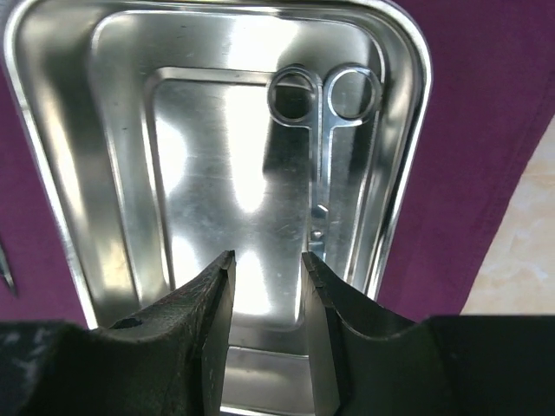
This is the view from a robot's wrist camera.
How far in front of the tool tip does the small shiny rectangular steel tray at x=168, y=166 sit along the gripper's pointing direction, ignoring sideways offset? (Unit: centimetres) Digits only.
6.2
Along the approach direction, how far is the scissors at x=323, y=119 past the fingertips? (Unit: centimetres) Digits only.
6.3
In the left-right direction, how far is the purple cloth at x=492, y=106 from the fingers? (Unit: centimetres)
right 10.3
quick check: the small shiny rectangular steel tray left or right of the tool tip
left
